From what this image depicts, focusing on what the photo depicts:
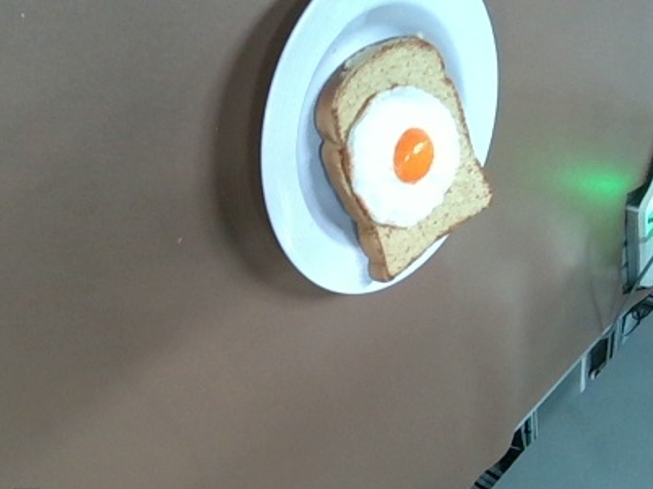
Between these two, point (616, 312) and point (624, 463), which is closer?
point (616, 312)

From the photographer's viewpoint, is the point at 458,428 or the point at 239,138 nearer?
the point at 239,138

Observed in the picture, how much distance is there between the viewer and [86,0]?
0.295 m

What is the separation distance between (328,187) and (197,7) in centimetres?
14.7

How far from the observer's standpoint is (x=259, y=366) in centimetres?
44.3

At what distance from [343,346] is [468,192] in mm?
152

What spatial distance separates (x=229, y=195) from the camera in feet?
1.260

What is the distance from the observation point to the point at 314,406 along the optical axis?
499 mm

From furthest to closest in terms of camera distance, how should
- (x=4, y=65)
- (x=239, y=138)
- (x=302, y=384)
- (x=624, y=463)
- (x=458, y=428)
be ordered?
(x=624, y=463) > (x=458, y=428) > (x=302, y=384) > (x=239, y=138) > (x=4, y=65)

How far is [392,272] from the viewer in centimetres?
43.3

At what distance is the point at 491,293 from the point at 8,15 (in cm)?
49.9

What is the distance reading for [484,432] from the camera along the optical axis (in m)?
0.727

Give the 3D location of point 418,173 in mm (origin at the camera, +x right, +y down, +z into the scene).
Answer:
(59, -46, 423)

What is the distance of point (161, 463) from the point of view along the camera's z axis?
0.404 meters

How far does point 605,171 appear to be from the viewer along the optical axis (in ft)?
2.401

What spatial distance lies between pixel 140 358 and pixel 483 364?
416 millimetres

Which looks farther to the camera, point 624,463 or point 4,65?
point 624,463

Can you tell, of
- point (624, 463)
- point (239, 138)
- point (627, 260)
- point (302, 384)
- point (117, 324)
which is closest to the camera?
point (117, 324)

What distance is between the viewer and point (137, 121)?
0.329 meters

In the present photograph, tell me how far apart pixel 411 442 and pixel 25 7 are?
19.99 inches

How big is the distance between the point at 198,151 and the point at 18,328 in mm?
139

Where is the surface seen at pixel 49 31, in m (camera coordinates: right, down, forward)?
(-0.128, -0.098, 0.287)

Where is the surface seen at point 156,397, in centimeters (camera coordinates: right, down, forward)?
(-10.8, 9.7, 38.7)
